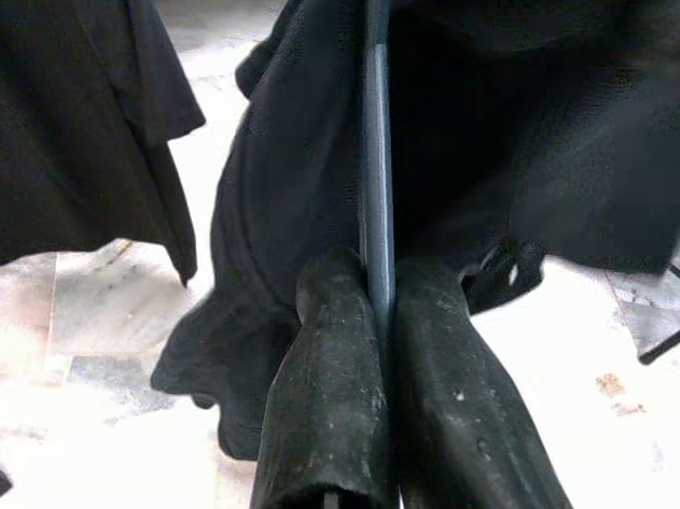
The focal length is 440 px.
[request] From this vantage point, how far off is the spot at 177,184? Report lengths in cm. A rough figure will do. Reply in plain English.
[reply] The spot at 177,184 lies at roughly 58 centimetres from the camera.
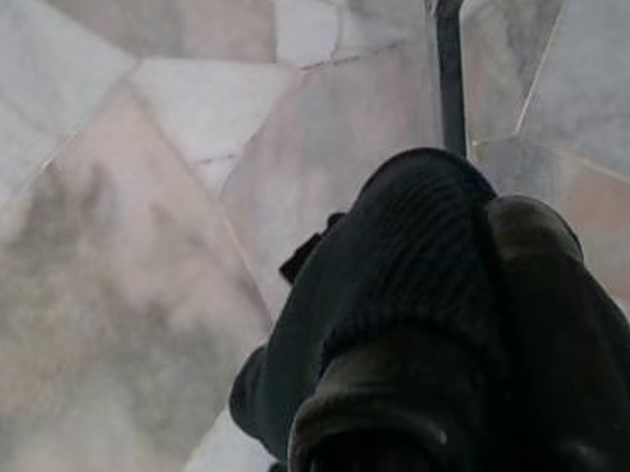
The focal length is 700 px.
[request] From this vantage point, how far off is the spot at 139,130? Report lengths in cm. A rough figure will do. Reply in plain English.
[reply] The spot at 139,130 lies at roughly 77 centimetres from the camera.
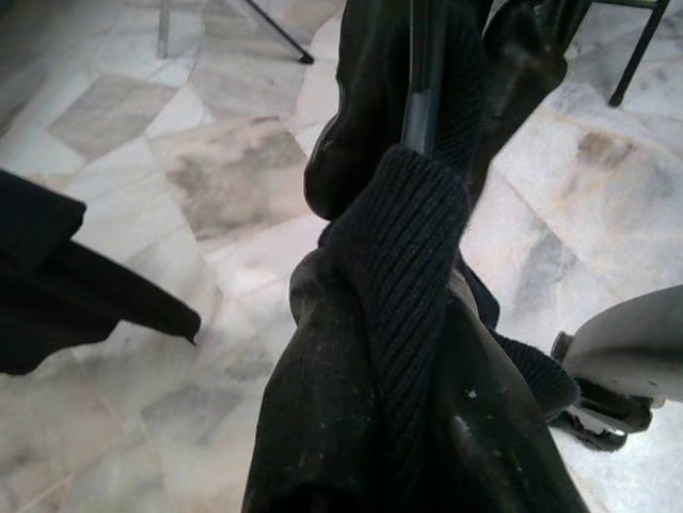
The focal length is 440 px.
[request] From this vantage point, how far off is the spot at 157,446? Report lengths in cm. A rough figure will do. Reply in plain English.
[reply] The spot at 157,446 lies at roughly 80 centimetres from the camera.
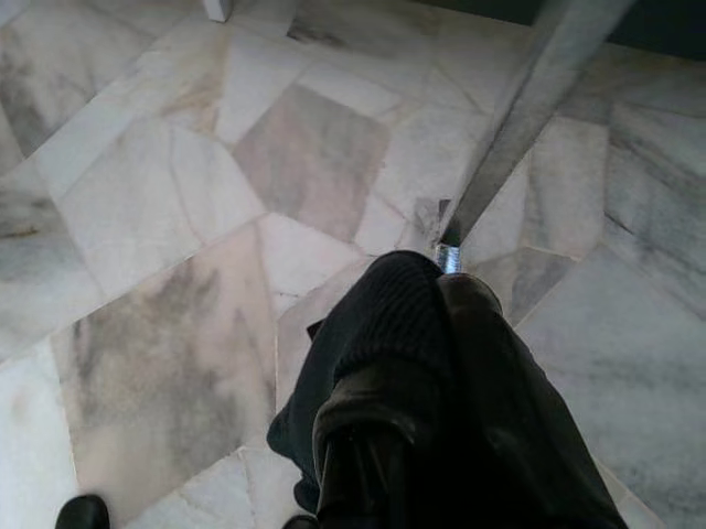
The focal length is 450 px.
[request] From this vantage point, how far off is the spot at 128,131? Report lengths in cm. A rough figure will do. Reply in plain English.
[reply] The spot at 128,131 lies at roughly 86 centimetres from the camera.
